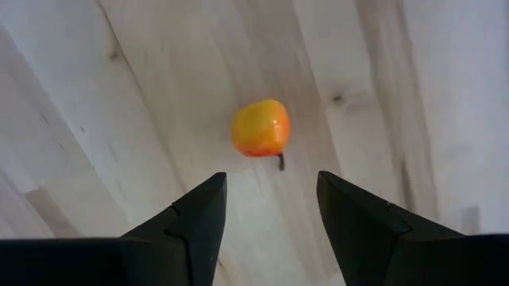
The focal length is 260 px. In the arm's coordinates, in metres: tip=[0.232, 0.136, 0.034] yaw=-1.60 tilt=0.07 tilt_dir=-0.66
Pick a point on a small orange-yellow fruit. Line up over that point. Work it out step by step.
Small orange-yellow fruit: pixel (262, 128)
Where the gripper would land: (268, 151)
Error right in the image ≈ -0.007 m
Error up in the image ≈ 0.021 m
Image right, in the arm's axes = (cos(yaw), sin(yaw)) = (cos(-1.60), sin(-1.60)) = (-0.029, -1.000)
Image up, in the arm's axes = (-sin(yaw), cos(yaw)) = (1.000, -0.029)
Move = error right × image right + error up × image up = -0.007 × (-0.029, -1.000) + 0.021 × (1.000, -0.029) = (0.021, 0.006) m
New position = tip + move = (0.232, 0.136) + (0.021, 0.006) = (0.253, 0.142) m
Distance to move = √(0.021² + 0.006²) = 0.022 m
Already lined up (within 0.02 m)? 0.022 ≥ 0.02, so no
